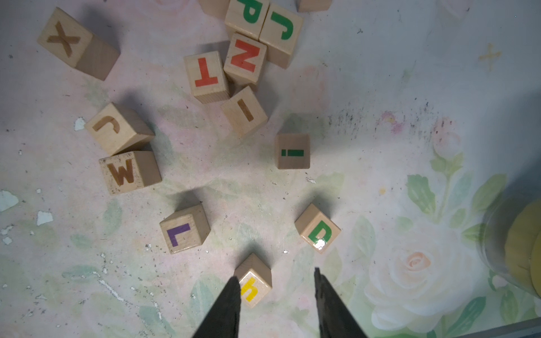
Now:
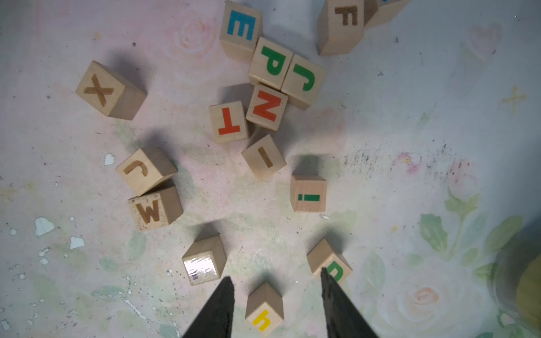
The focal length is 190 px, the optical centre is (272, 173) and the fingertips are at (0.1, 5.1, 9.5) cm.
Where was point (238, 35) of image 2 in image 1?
out of view
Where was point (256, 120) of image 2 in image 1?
[235, 71]
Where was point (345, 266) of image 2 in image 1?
[334, 226]
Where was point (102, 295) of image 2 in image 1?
[74, 276]
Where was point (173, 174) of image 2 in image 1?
[150, 137]
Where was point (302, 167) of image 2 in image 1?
[286, 128]
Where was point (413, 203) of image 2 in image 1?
[399, 164]
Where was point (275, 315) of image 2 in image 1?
[262, 283]
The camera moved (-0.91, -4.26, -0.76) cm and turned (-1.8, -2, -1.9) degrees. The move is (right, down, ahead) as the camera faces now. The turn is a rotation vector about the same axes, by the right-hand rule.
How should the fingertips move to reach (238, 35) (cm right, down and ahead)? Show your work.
In image 1: out of view, so can't triangulate
Estimated depth ≈ 15.5 cm
Right of the camera ≈ -2.8 cm
Down from the camera ≈ -10.6 cm
From the fingertips = (right, down, depth) - fingertips = (-2.8, -10.6, 15.5) - (0.1, 5.1, 9.5) = (-2.9, -15.7, 6.0) cm
Between the fingers? no
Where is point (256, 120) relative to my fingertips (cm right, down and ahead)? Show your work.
In image 1: (235, 71)
Lens distortion: small
Corrected for the turn = (235, 71) rotated by (1.8, 2, 1.9) degrees = (245, 63)
Disparity in y = 63 - 120 = -57 px
Pixels from centre = 63 - 173 = -110 px
Depth = (focal length · move down - pixels from centre · move ahead) / disparity = (190 · (-4.26) - (-110) · (-0.76)) / (-57) = (-809.4 - 83.6) / (-57) = -893 / (-57) = 15.7 cm
Right of the camera ≈ -1.3 cm
Down from the camera ≈ -4.1 cm
From the fingertips = (right, down, depth) - fingertips = (-1.3, -4.1, 15.7) - (0.1, 5.1, 9.5) = (-1.4, -9.2, 6.2) cm
Between the fingers? no
